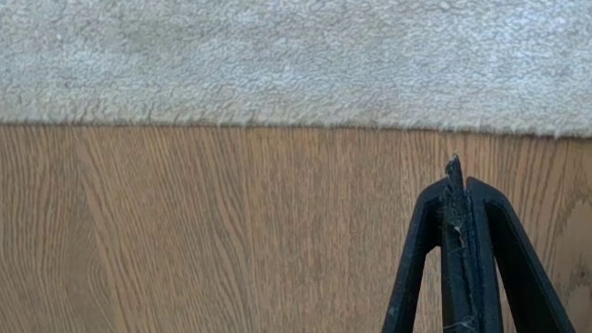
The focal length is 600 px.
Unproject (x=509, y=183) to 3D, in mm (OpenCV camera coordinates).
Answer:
(168, 13, 450)

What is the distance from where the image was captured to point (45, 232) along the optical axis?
1.802 ft

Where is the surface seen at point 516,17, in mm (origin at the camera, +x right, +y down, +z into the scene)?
(149, -102, 395)

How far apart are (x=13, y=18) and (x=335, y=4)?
0.763ft

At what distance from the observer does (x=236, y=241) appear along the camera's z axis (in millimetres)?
513

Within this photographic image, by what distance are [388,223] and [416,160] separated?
5.9 cm

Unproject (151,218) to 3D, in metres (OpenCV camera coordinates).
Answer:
(-0.117, 0.045, 0.523)

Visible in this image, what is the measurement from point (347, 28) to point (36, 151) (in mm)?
272

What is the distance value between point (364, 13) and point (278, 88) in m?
0.083

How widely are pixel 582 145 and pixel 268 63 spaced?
24.3 centimetres

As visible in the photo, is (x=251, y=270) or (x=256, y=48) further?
(x=251, y=270)

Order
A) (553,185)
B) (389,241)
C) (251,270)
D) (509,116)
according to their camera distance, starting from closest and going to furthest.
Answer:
(509,116)
(553,185)
(389,241)
(251,270)

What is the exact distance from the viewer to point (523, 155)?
1.447ft

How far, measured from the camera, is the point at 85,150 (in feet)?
1.690

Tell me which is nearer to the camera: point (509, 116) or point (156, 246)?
point (509, 116)

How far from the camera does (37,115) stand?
50.4 cm

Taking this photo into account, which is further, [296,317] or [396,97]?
[296,317]

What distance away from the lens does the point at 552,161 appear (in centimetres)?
43.7

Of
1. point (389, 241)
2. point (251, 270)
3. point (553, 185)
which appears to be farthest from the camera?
point (251, 270)

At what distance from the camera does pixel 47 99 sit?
498mm

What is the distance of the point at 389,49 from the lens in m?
0.427

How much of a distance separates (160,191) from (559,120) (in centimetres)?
31.7

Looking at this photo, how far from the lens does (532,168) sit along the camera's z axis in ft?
1.452
